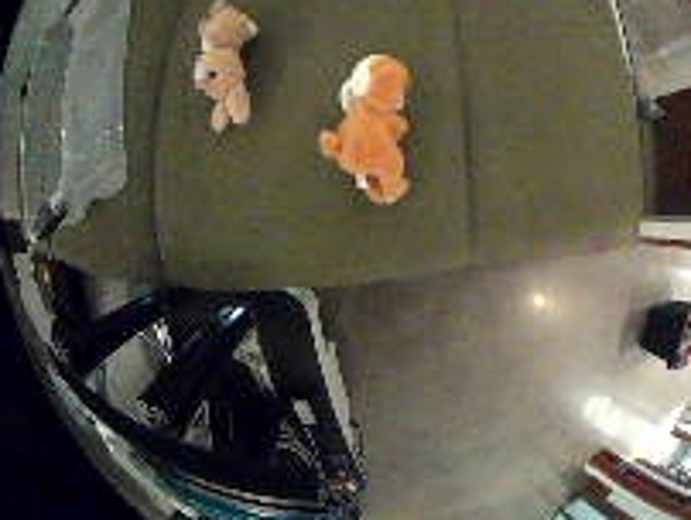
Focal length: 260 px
nearer of point column 569, row 391 and the green table at column 528, row 148: the green table at column 528, row 148
point column 391, row 53 vs the shiny floor at column 528, row 371 farther: the shiny floor at column 528, row 371
camera-to-point column 251, row 336 distance: 23 in
depth of point column 230, row 224: 17 in
